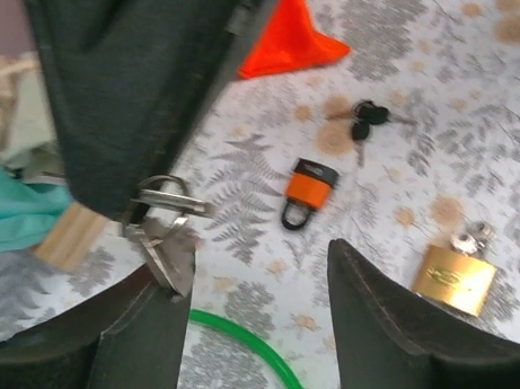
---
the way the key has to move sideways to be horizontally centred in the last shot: left.
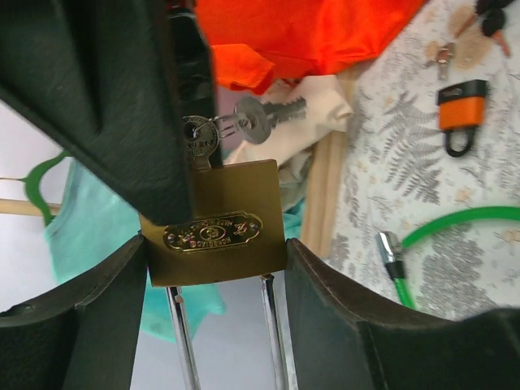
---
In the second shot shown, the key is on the right.
